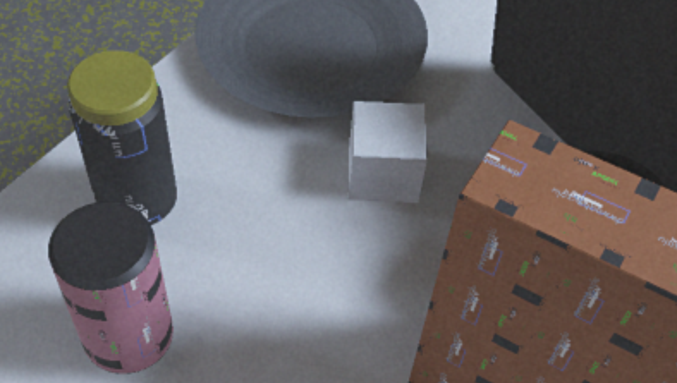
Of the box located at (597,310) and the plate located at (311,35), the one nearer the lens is the box.
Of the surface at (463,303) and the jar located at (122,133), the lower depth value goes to the surface at (463,303).
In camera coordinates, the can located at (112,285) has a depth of 21 inches.
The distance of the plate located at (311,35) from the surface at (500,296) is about 16 inches.
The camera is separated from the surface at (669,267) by 17 inches.
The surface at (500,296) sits 20 inches from the camera.
